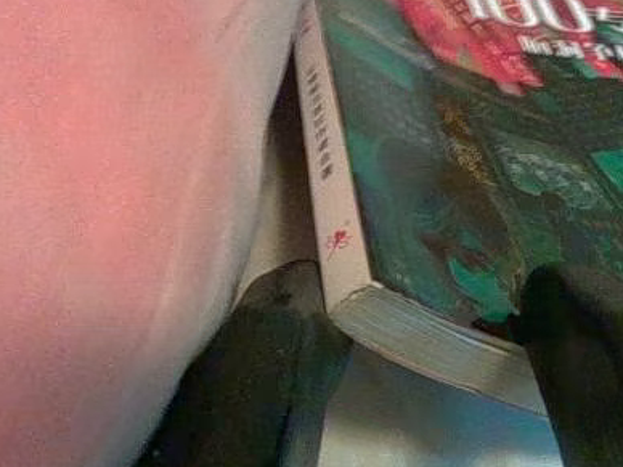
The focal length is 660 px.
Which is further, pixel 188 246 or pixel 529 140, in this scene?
pixel 529 140

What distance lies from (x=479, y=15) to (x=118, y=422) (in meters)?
0.156

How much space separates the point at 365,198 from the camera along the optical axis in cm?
11.1

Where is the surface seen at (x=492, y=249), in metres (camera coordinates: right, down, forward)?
(0.034, 0.003, 0.118)

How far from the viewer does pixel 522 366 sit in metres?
0.104

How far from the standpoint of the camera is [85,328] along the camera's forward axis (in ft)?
0.224

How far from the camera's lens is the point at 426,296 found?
99 millimetres

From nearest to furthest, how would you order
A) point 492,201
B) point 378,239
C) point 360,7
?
point 378,239 → point 492,201 → point 360,7

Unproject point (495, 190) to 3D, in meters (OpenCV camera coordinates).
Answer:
(0.039, -0.009, 0.133)

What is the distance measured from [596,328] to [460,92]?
3.66 inches

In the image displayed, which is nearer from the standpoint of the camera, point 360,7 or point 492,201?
point 492,201

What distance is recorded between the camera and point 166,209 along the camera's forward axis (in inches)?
3.10

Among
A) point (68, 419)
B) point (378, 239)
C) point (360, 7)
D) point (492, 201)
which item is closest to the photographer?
point (68, 419)

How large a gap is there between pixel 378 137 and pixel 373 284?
44 millimetres

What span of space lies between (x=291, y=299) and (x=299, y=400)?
0.016 m

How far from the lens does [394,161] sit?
125 millimetres

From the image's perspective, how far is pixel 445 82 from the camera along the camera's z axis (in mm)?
155

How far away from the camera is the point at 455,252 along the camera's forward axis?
0.369 ft

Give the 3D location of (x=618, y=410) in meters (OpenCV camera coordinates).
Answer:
(0.033, 0.019, 0.066)

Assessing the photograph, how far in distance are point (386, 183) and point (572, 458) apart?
5.7cm

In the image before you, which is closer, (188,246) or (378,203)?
(188,246)

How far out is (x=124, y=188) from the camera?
7.5 centimetres
